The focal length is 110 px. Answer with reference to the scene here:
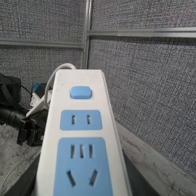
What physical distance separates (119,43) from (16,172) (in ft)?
2.466

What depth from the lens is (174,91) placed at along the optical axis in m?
0.496

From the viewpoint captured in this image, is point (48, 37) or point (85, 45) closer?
point (48, 37)

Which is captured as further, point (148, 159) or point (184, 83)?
point (148, 159)

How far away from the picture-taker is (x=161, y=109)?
0.544 meters

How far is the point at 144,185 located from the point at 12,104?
0.307 m

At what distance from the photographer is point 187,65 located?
46.2 centimetres

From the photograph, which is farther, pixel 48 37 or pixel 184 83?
pixel 48 37

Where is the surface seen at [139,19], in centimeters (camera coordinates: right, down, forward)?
(19.8, -35.8, 56.2)

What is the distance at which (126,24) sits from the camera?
2.017 feet

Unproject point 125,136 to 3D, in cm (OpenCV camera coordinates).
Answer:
(14.3, 19.3, 63.0)

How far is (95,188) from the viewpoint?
0.070 metres

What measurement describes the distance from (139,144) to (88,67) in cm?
61.6

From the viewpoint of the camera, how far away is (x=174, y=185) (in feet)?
1.489

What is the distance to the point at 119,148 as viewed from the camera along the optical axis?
3.50 inches

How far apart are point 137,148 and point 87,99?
1.817ft

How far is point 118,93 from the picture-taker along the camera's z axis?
71.2cm

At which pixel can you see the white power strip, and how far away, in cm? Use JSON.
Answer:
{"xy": [82, 135], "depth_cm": 8.8}
